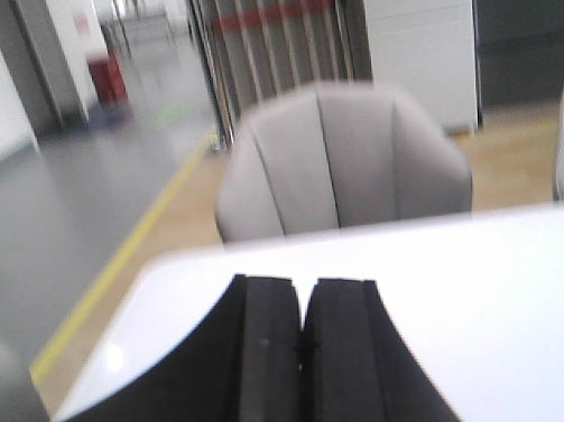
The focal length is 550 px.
Q: The spot at <500, 333> — depth?
A: about 60.0 cm
Q: distance from camera to the spot at <283, 153>?
A: about 110.8 cm
Q: Say the depth of the spot at <319, 155>.
A: about 113.4 cm
Q: Could you check which is nearer to the camera, the spot at <247, 307> or the spot at <363, 221>?
A: the spot at <247, 307>
Q: Find the depth of the spot at <345, 194>.
A: about 114.3 cm
Q: What distance separates the spot at <303, 133> from the camera?
A: about 112.0 cm
Q: How much distance lies between the spot at <303, 133> and the spot at <345, 194>, point to point?
A: about 15.5 cm
